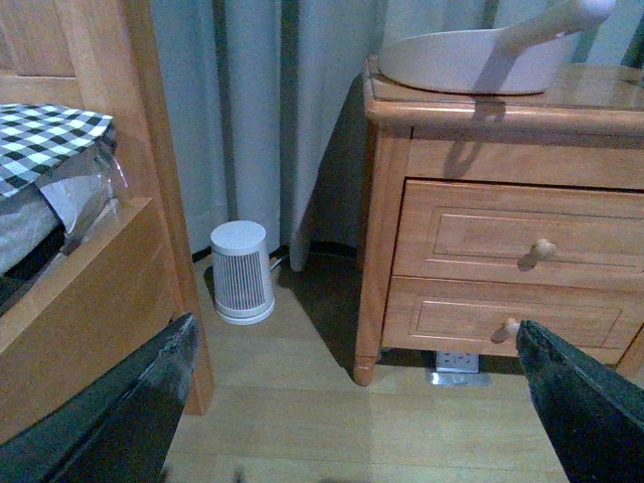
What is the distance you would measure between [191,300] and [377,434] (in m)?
0.37

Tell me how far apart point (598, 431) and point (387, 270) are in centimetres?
48.2

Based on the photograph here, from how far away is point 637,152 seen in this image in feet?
1.46

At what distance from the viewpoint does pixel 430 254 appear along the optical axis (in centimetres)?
54.1

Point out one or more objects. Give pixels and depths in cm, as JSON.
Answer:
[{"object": "wooden floor", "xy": [332, 413], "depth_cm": 67.7}]

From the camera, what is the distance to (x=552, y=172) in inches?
18.48

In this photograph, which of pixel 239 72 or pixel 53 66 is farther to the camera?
pixel 239 72

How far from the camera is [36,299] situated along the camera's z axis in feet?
0.93

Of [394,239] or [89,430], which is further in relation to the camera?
[394,239]

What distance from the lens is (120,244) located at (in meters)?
0.37

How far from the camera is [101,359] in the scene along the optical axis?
1.084 feet

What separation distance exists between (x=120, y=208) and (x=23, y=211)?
0.347 ft

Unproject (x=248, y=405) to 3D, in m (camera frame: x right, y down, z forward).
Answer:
(-0.126, 0.272, 0.690)

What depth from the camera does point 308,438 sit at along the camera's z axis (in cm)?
64.1

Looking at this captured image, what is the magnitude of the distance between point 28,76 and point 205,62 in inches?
15.54

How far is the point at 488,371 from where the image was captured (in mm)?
741

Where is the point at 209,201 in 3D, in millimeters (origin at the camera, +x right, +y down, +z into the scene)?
(-238, -97, 859)
